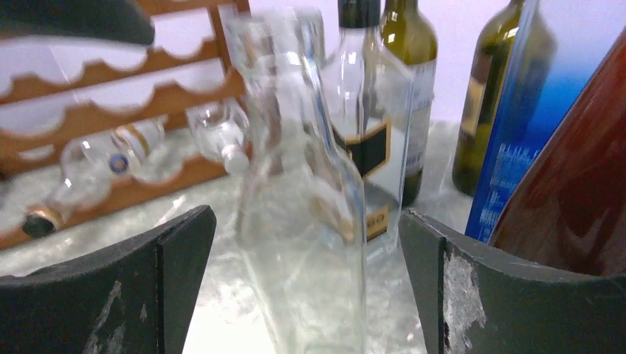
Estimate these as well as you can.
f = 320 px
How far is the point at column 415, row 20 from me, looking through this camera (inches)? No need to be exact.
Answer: Somewhere near 11 inches.
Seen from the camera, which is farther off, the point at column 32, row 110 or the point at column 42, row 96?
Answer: The point at column 32, row 110, I'd say.
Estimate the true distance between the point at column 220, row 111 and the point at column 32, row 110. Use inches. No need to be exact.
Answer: About 23 inches apart.
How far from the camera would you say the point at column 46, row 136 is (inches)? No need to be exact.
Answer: 14 inches, roughly.
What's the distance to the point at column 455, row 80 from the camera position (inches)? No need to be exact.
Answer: Approximately 21 inches.
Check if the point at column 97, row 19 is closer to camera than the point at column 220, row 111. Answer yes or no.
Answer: Yes.
